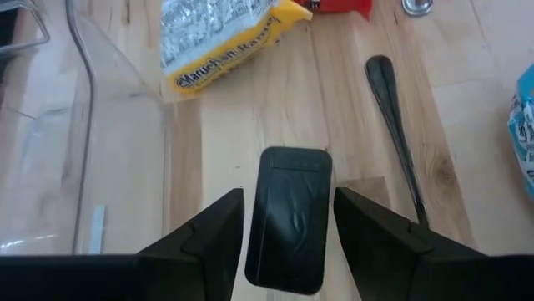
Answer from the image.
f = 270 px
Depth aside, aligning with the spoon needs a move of 7.7 cm to the right and 0.8 cm up.
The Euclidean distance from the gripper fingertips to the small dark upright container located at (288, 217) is 0.8 cm.
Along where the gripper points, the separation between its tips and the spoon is 9.0 cm.
